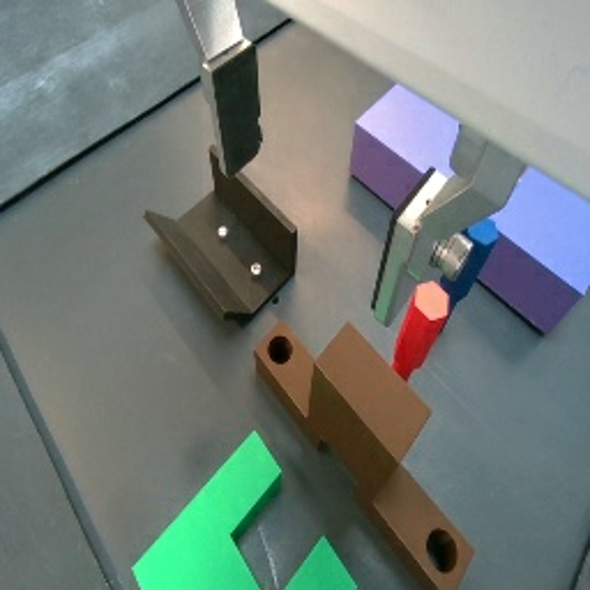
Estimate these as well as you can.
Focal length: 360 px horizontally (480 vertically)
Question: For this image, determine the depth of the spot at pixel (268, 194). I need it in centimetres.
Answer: 40.5 centimetres.

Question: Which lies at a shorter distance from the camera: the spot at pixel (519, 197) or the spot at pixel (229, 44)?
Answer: The spot at pixel (229, 44).

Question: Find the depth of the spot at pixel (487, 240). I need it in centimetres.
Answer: 24.5 centimetres.

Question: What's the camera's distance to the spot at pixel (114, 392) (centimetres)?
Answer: 30.6 centimetres.

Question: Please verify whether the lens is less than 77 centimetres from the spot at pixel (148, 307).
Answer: Yep.

